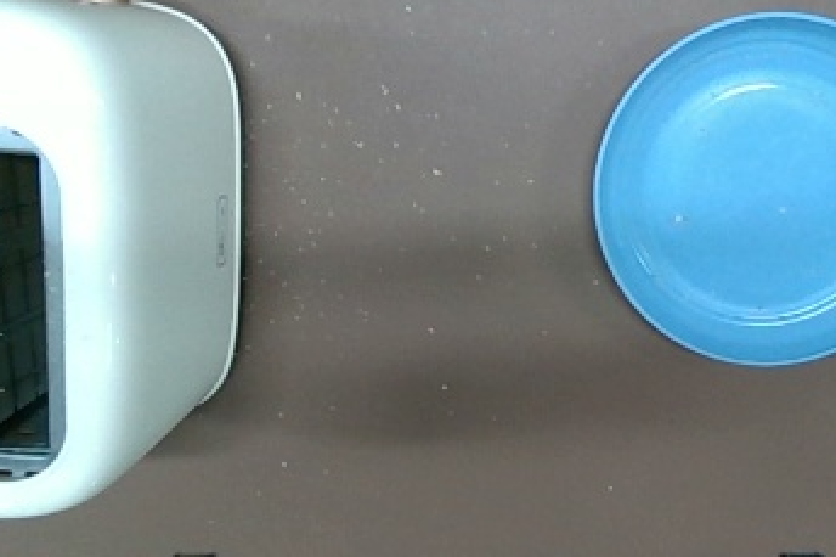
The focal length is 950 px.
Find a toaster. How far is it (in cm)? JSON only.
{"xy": [71, 115], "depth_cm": 37.1}
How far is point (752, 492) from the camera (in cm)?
57.8
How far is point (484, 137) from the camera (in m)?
0.54
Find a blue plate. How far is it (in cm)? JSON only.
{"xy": [774, 159], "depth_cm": 53.5}
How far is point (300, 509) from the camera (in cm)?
57.4
